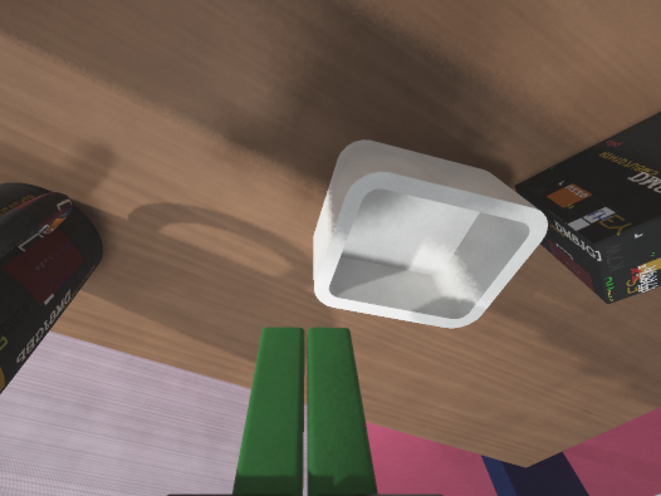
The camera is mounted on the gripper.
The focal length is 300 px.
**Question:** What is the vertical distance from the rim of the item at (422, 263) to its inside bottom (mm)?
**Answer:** 34

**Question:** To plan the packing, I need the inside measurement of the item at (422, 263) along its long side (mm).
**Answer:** 72

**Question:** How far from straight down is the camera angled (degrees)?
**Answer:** 36

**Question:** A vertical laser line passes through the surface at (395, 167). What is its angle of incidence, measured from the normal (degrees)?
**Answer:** 89

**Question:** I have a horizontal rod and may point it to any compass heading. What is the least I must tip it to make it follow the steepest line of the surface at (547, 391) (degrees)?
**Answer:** 0

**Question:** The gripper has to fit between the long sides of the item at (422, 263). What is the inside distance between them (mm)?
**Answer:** 58

